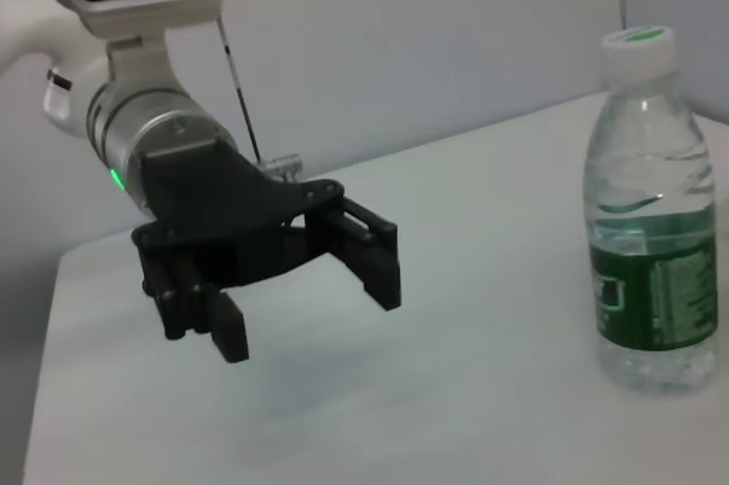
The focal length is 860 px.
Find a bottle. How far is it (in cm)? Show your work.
Position in the image: (651, 225)
Opposite edges: (648, 27), (653, 390)
Span in pixels = sqrt((653 - 648)^2 + (390 - 27)^2) = 363 px
True span: about 17.9 cm
Distance = focal length * true span / span in pixels = 860 * 17.9 / 363 = 42.4 cm
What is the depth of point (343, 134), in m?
0.87
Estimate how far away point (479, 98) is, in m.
0.89
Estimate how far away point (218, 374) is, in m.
0.56
